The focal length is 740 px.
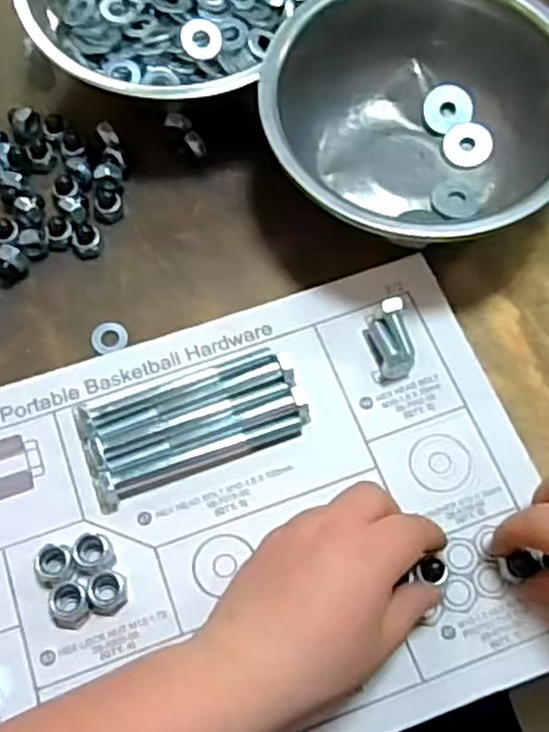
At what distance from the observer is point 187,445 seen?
1.224 ft

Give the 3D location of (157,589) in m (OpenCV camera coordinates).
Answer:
(-0.056, 0.107, 0.352)

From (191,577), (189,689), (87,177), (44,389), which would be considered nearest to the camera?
(189,689)

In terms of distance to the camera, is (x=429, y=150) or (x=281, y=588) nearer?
(x=281, y=588)

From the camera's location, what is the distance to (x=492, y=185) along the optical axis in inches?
17.64

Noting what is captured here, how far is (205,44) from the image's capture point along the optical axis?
1.527 ft

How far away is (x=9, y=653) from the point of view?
0.337 m

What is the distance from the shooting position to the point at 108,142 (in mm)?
455

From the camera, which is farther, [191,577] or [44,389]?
[44,389]

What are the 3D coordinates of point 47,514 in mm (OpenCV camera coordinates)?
(-114, 74, 366)

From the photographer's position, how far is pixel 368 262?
0.436 metres

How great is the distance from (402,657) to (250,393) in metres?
0.147

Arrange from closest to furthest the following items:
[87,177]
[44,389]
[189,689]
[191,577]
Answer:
[189,689], [191,577], [44,389], [87,177]

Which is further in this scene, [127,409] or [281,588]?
[127,409]

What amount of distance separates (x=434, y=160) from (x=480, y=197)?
4.1 cm

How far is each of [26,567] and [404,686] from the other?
0.187 metres

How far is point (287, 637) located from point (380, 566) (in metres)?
0.047

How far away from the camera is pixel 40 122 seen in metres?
0.464

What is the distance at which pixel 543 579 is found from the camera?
1.112ft

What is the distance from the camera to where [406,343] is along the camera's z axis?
398 mm

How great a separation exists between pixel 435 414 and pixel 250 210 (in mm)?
166

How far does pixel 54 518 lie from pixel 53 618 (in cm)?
4.8

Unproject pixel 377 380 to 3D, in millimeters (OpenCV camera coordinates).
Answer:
(55, 8, 399)
